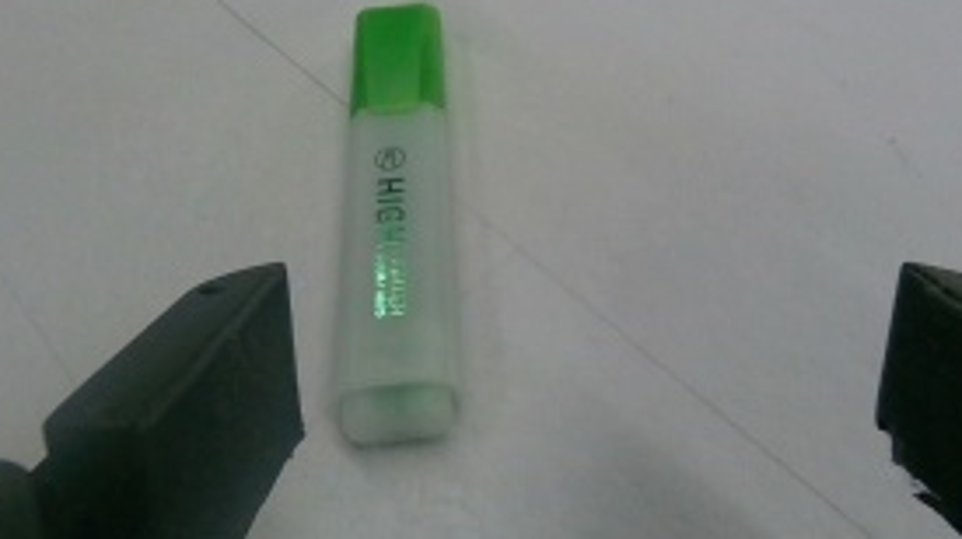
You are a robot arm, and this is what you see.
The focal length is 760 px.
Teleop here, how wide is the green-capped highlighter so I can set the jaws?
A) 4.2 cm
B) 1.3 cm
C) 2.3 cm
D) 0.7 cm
C)
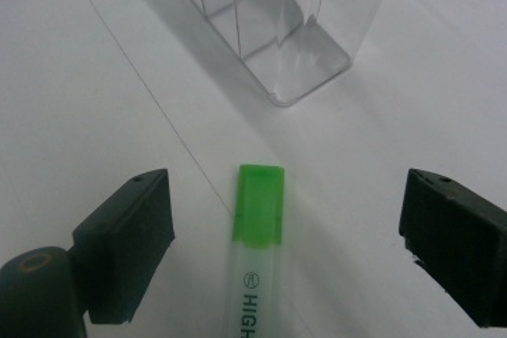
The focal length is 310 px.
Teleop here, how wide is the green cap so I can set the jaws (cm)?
2.2 cm
